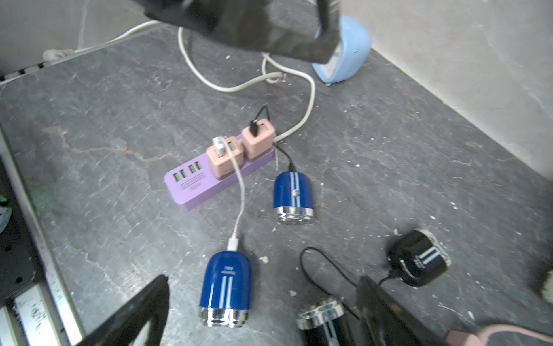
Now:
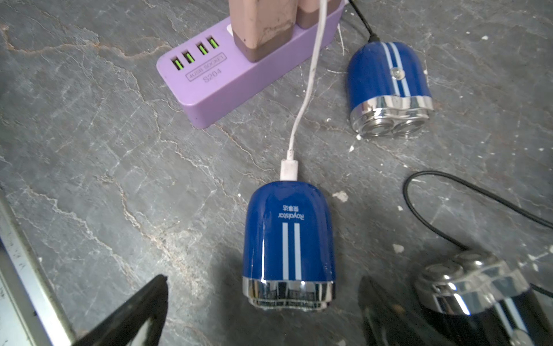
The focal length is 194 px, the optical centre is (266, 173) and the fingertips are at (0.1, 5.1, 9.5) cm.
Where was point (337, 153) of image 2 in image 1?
[265, 232]
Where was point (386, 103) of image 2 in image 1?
[287, 211]
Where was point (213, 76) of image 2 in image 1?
[196, 187]
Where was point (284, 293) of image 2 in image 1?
[218, 315]
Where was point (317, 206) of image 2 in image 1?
[244, 267]
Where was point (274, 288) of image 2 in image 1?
[213, 312]
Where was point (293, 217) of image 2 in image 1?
[229, 273]
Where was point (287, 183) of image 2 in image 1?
[230, 253]
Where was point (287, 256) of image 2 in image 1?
[223, 295]
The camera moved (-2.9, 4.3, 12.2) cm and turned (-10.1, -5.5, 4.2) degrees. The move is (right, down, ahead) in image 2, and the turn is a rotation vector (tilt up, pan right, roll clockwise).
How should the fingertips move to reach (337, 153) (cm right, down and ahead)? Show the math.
Match in image 1: (265, 232)
Lens distortion: small
With the camera's turn undone = (265, 232) rotated by (10.1, 5.5, -4.2) degrees = (286, 196)
Parallax in x = 286 - 337 = -51 px
Pixels from centre = 286 - 266 = 20 px
Depth = (focal length * move right - pixels from centre * move ahead) / parallax = (194 * (-2.9) - 20 * 12.2) / (-51) = (-562.6 - 244) / (-51) = -806.6 / (-51) = 15.8 cm
Right of the camera = (x - centre x) * depth / focal length = (337 - 266) * 15.8 / 194 = 5.8 cm
Down from the camera = (y - centre y) * depth / focal length = (153 - 173) * 15.8 / 194 = -1.6 cm
Offset = (right, down, depth) - fingertips = (5.8, -1.6, 15.8) - (0.1, 5.1, 9.5) = (5.7, -6.7, 6.3) cm
Would the fingertips close on that exact spot? no
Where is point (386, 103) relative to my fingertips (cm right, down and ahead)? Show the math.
Match in image 1: (287, 211)
Lens distortion: small
With the camera's turn undone = (287, 211) rotated by (10.1, 5.5, -4.2) degrees = (307, 174)
Parallax in x = 307 - 386 = -79 px
Pixels from centre = 307 - 266 = 41 px
Depth = (focal length * move right - pixels from centre * move ahead) / parallax = (194 * (-2.9) - 41 * 12.2) / (-79) = (-562.6 - 500.2) / (-79) = -1062.8 / (-79) = 13.5 cm
Right of the camera ≈ 8.5 cm
Down from the camera ≈ -4.5 cm
Offset = (right, down, depth) - fingertips = (8.5, -4.5, 13.5) - (0.1, 5.1, 9.5) = (8.4, -9.6, 4.0) cm
Would the fingertips close on that exact spot? no
